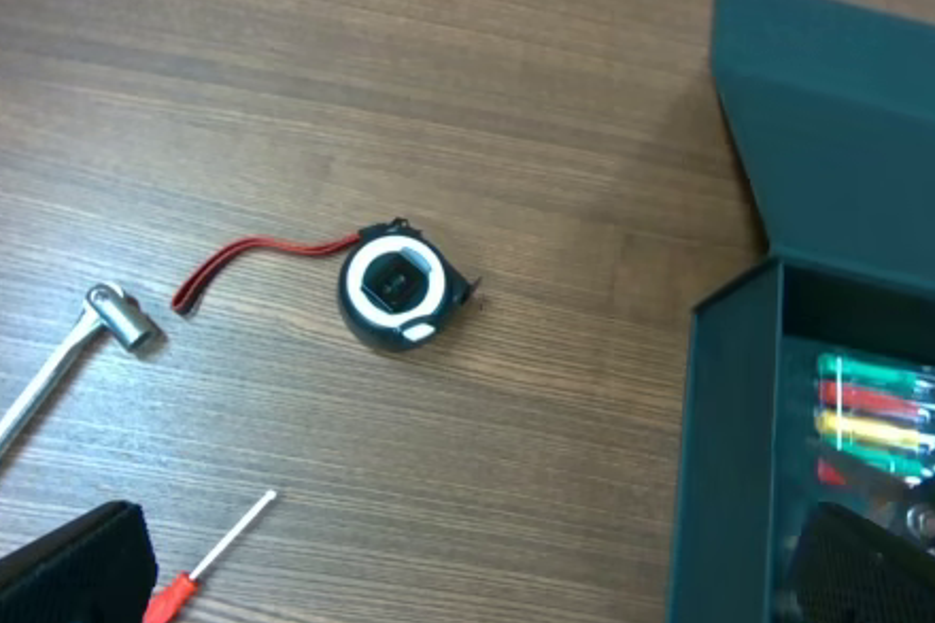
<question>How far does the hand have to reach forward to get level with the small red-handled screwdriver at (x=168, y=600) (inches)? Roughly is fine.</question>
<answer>5 inches ahead.</answer>
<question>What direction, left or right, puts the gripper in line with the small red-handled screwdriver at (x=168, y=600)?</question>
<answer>The answer is left.</answer>
